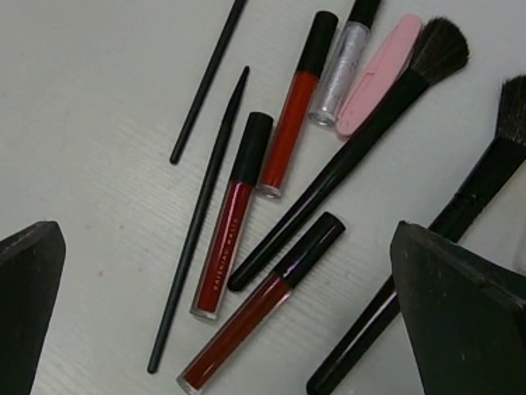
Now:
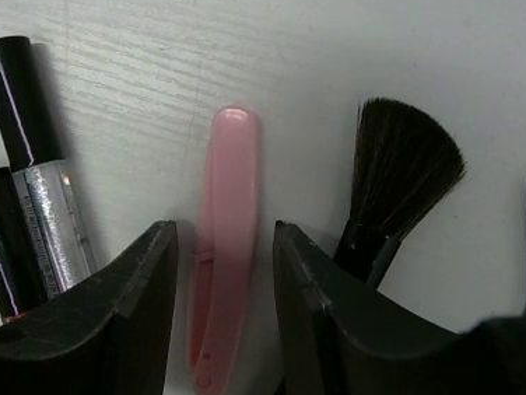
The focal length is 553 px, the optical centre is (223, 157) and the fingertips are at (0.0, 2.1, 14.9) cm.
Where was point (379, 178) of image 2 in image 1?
[429, 50]
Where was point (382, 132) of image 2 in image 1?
[434, 31]
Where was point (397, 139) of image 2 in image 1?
[441, 33]
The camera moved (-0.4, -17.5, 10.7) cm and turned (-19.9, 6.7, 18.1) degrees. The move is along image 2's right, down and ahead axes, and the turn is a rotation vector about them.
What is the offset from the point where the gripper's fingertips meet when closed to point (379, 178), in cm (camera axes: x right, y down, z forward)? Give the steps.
In image 1: (429, 50)
Lens distortion: small
Without the rotation = (429, 50) rotated by (19.9, -6.7, -18.1) degrees = (304, -222)
Parallax in y = -222 - 178 = -400 px
Pixels from centre = -222 - 157 = -379 px
Depth = (focal length × move down - pixels from centre × move ahead) / parallax = (553 × (-17.5) - (-379) × 10.7) / (-400) = (-9677.5 - (-4055.3)) / (-400) = -5622.2 / (-400) = 14.1 cm
Right of the camera = (x - centre x) × depth / focal length = (379 - 223) × 14.1 / 553 = 4.0 cm
Down from the camera = (y - centre y) × depth / focal length = (178 - 157) × 14.1 / 553 = 0.5 cm
From the fingertips = (right, down, depth) - fingertips = (4.0, 0.5, 14.1) - (0.0, 2.1, 14.9) = (4.0, -1.6, -0.8) cm
If I closed now, would that point be between the fingertips? maybe
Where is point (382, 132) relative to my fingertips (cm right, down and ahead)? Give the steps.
In image 1: (434, 31)
Lens distortion: small
Without the rotation = (434, 31) rotated by (19.9, -6.7, -18.1) degrees = (305, -248)
Parallax in y = -248 - 132 = -380 px
Pixels from centre = -248 - 157 = -405 px
Depth = (focal length × move down - pixels from centre × move ahead) / parallax = (553 × (-17.5) - (-405) × 10.7) / (-380) = (-9677.5 - (-4333.5)) / (-380) = -5344 / (-380) = 14.1 cm
Right of the camera = (x - centre x) × depth / focal length = (382 - 223) × 14.1 / 553 = 4.1 cm
Down from the camera = (y - centre y) × depth / focal length = (132 - 157) × 14.1 / 553 = -0.6 cm
From the fingertips = (right, down, depth) - fingertips = (4.1, -0.6, 14.1) - (0.0, 2.1, 14.9) = (4.1, -2.7, -0.8) cm
If I closed now, would that point be between the fingertips? no
